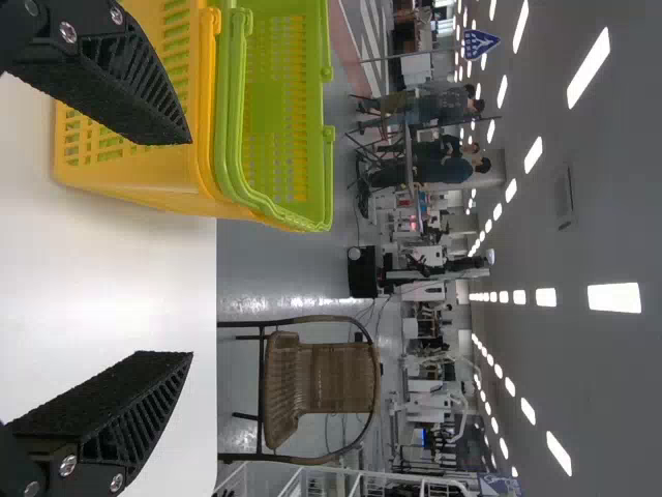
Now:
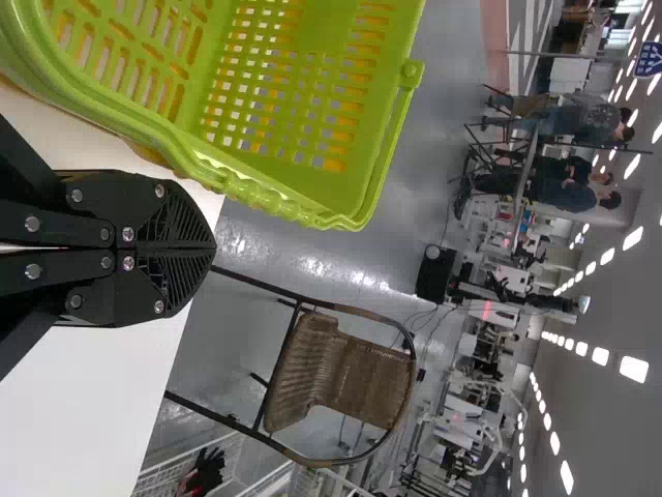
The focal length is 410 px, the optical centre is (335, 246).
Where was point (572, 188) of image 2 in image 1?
[451, 163]
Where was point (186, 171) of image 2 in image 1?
[273, 215]
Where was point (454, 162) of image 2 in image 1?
[347, 168]
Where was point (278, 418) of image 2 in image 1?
[277, 434]
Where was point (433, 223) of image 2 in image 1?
[346, 227]
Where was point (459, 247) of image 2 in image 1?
[376, 242]
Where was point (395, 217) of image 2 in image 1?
[313, 232]
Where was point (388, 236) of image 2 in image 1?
[312, 251]
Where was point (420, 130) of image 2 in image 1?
hidden
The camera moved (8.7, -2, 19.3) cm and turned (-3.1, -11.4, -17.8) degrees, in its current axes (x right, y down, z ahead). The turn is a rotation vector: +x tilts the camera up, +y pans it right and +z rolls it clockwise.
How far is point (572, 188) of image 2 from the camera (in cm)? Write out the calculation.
In image 1: (451, 163)
Lens distortion: small
Without the rotation = (451, 163) rotated by (3.1, 11.4, 17.8) degrees = (573, 189)
Disparity in x = 573 - 572 = 1 px, too small to triangulate
Depth ≈ 506.1 cm
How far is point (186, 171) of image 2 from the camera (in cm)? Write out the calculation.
In image 1: (273, 215)
Lens distortion: small
Without the rotation = (273, 215) rotated by (3.1, 11.4, 17.8) degrees = (369, 188)
Disparity in x = 369 - 186 = 183 px
Pixels from centre = 369 - 335 = 34 px
Depth = (focal length · move right - pixels from centre · move ahead) / disparity = (410 · 8.7 - 34 · 19.3) / 183 = (3567 - 656.2) / 183 = 2910.8 / 183 = 15.9 cm
